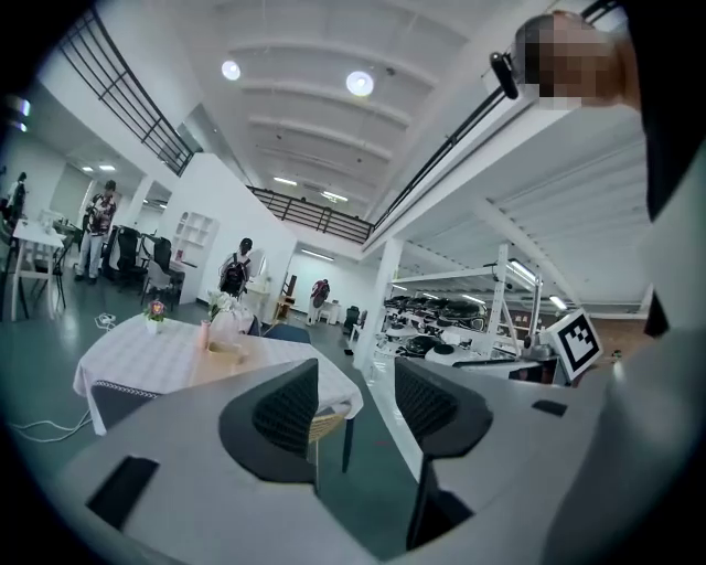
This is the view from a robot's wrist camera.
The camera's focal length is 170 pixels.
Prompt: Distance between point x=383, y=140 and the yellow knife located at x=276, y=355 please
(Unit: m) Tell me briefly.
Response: I can't see the yellow knife here.

Prompt: whats closer to the camera the container located at x=226, y=356 or point x=253, y=284
Tell me briefly.
Response: The container located at x=226, y=356, it seems.

Prompt: How far does point x=247, y=152 lie from the point of view of this shot in m? Tell me briefly.
Response: About 4.78m from the camera.

